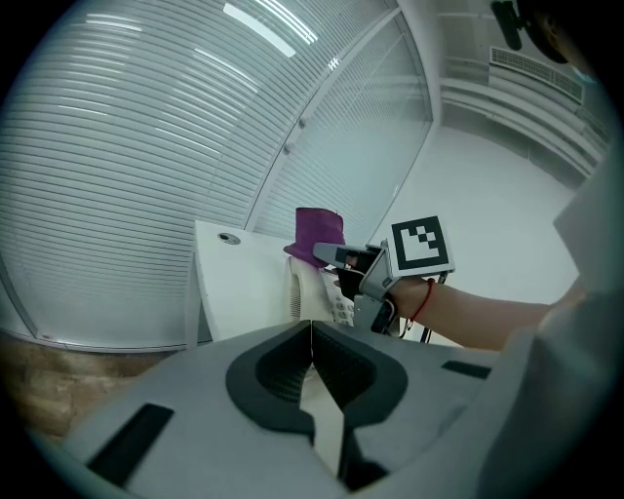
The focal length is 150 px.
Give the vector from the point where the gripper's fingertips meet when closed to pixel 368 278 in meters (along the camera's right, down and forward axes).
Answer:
(0.053, -0.020, 0.050)

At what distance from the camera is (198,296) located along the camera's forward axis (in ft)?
1.426

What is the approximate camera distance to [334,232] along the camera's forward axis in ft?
0.783

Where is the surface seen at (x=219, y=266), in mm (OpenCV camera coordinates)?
(-192, 36, 268)

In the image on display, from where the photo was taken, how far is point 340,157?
23.98 inches

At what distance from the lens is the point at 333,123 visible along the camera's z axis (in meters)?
0.487

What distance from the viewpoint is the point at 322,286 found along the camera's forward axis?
0.239 m

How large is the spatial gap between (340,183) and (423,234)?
25.61 inches

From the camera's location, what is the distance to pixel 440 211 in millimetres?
949

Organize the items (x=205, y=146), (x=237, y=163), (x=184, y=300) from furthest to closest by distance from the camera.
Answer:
(x=184, y=300)
(x=237, y=163)
(x=205, y=146)

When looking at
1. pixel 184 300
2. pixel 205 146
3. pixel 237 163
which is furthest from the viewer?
pixel 184 300

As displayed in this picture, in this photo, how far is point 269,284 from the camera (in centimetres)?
30.9

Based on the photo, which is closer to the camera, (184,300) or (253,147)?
(253,147)

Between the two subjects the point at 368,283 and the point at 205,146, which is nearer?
the point at 368,283

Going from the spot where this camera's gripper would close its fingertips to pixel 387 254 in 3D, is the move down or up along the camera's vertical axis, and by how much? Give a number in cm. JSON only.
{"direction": "up", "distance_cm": 4.7}

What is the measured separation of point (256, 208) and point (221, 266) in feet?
0.954

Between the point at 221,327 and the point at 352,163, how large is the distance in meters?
0.804

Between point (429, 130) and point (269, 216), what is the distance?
164.5 centimetres

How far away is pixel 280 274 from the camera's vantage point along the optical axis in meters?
0.373

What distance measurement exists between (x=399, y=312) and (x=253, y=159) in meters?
0.532

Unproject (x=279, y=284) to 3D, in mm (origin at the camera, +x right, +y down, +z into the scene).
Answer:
(-81, 81, 328)

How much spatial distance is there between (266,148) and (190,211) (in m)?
0.308

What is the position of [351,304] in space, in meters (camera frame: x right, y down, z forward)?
(0.078, 0.117, 0.293)

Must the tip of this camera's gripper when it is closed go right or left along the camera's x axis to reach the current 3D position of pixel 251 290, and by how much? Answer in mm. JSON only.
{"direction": "left", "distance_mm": 126}

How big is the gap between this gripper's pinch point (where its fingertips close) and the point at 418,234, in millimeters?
125

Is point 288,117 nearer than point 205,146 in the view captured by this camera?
No

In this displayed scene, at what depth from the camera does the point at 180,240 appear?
38.2 cm
